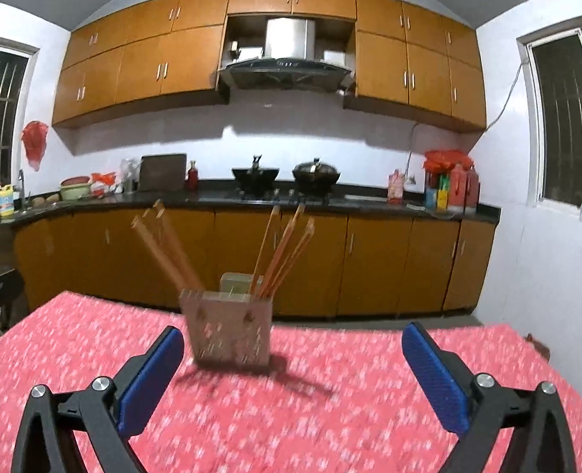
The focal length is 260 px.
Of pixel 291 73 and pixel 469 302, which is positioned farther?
pixel 469 302

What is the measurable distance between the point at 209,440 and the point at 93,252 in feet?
5.880

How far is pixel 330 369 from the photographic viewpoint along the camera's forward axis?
39.4 centimetres

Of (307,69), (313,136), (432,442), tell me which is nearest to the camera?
(432,442)

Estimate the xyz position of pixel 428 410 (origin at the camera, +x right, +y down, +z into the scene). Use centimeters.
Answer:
(20.5, 25.4, 28.6)

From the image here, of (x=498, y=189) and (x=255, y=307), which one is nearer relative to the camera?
(x=255, y=307)

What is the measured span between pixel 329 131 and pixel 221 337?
1851 millimetres

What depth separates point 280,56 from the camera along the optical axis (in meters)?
1.338

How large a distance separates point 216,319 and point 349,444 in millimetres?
248

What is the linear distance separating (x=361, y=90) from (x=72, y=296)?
1.807m

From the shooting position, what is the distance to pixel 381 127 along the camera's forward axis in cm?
188.8

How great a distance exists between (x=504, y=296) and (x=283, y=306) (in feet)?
5.114

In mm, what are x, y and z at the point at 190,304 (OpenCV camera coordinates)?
(-140, 93, 339)

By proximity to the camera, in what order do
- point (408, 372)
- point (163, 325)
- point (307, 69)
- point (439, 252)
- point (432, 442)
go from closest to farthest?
point (432, 442), point (408, 372), point (163, 325), point (307, 69), point (439, 252)

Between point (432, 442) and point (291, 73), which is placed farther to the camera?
point (291, 73)

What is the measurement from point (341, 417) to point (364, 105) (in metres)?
1.897

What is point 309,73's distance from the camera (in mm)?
1443

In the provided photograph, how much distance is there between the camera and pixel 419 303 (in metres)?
1.614

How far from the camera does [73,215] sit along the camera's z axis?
55.30 inches

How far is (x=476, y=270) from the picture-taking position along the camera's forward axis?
1565 mm

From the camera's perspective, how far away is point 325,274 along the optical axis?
5.083ft

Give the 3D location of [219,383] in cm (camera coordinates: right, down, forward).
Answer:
(-11.0, 22.2, 34.5)

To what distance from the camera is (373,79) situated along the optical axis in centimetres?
146.4
